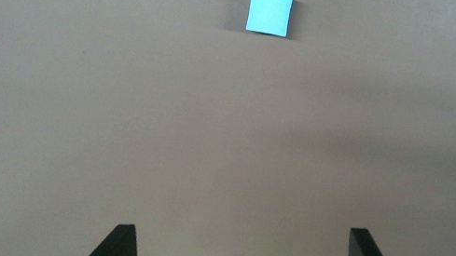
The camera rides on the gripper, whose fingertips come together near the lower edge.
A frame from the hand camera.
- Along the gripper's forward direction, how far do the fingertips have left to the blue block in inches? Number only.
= 15
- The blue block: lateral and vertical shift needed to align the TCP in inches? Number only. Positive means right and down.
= (+1, -7)
